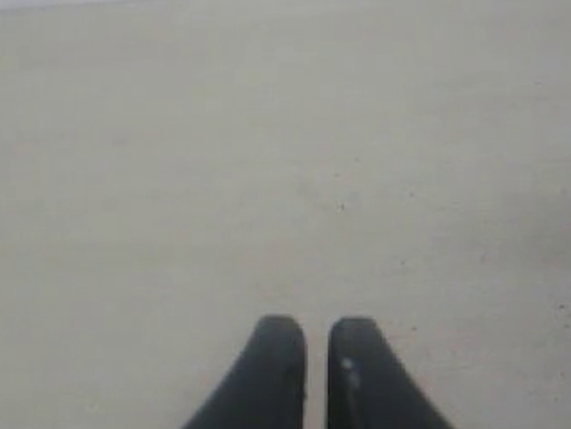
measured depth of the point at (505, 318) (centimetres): 34.7
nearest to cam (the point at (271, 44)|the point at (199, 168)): point at (199, 168)
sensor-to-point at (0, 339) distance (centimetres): 37.1
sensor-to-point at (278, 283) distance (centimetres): 37.8
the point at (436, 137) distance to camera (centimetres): 45.2
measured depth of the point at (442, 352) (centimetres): 33.7
